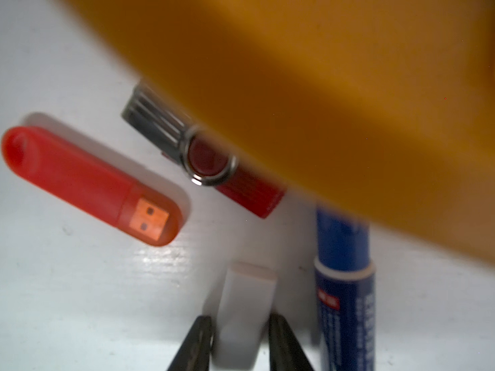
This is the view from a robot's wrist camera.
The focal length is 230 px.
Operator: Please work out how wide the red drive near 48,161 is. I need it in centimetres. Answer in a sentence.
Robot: For the red drive near 48,161, the width is 1.7 cm.
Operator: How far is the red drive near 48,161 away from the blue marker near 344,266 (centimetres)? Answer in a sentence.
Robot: A straight line from the red drive near 48,161 to the blue marker near 344,266 would be 10.0 cm long.
